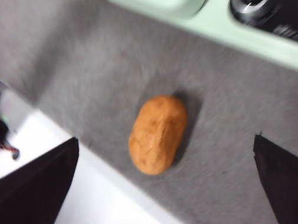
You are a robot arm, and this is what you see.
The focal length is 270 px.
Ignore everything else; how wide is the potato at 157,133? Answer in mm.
approximately 58mm
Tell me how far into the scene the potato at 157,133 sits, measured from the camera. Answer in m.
approximately 0.287m
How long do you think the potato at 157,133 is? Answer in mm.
approximately 93mm
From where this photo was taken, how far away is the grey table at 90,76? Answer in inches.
approximately 16.0in
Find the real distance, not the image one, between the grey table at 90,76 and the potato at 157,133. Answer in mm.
approximately 171mm
